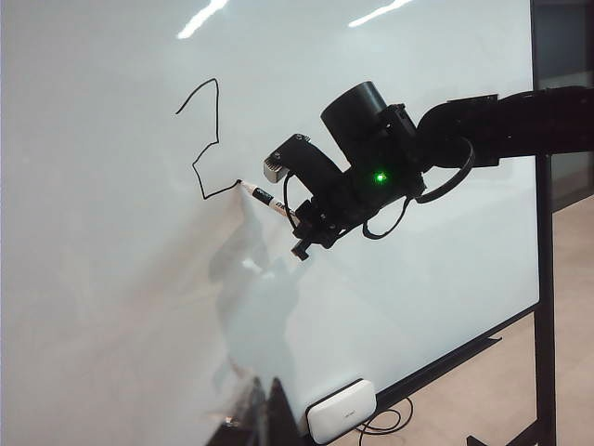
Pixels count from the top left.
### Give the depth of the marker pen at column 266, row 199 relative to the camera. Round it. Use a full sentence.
Along the camera's viewing axis, the marker pen at column 266, row 199 is 56 cm out.

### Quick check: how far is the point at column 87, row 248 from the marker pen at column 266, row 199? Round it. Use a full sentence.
The actual distance between the point at column 87, row 248 and the marker pen at column 266, row 199 is close to 22 cm.

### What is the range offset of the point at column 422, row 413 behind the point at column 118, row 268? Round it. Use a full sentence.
In this image, the point at column 422, row 413 is behind the point at column 118, row 268 by roughly 115 cm.

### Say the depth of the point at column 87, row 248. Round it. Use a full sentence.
Relative to the camera, the point at column 87, row 248 sits at a depth of 50 cm.

